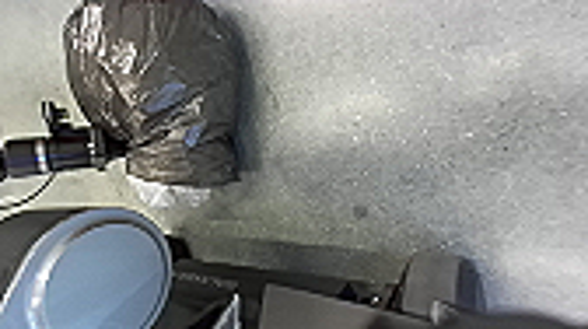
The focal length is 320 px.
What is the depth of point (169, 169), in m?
0.472
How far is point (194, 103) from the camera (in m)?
0.455
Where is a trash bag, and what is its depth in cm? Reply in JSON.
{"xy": [155, 57], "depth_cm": 42.1}
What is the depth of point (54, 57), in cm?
88.8
